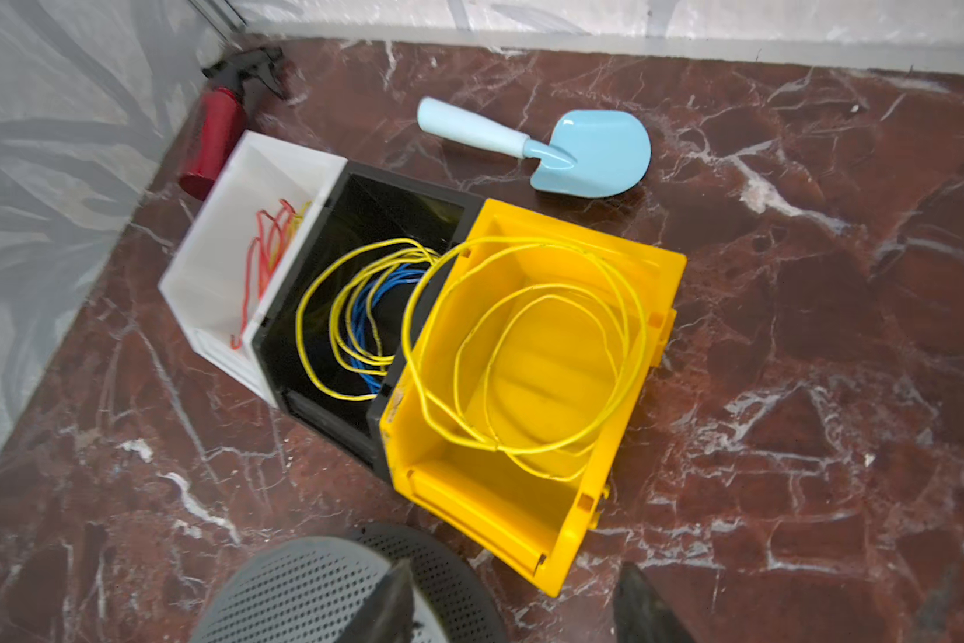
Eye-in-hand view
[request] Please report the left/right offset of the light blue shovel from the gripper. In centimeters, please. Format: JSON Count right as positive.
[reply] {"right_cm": 7.1}
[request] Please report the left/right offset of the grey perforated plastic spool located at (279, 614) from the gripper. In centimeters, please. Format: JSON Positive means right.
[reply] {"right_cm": -13.0}
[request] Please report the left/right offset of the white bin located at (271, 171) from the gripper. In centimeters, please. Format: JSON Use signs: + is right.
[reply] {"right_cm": -20.2}
